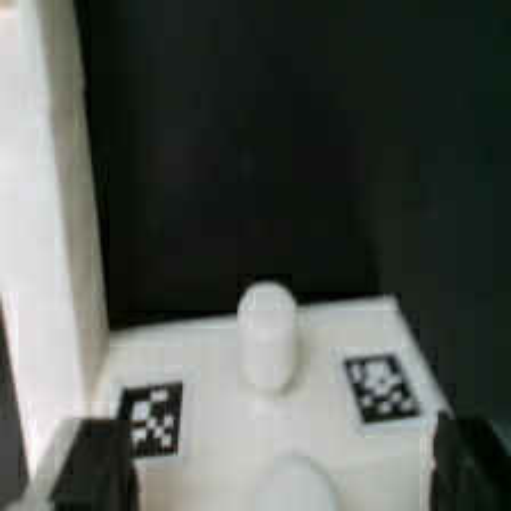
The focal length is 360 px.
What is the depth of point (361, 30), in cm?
12.9
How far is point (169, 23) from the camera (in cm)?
12.1
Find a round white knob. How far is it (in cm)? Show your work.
Pixel: (268, 313)
Opposite edges: (240, 336), (295, 336)
Apparent size = 295 − 240 = 55 px
True size ≈ 1.8 cm
Depth = focal length × true size ÷ apparent size = 360 × 1.8 ÷ 55 = 11.8 cm
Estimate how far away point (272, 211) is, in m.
0.138
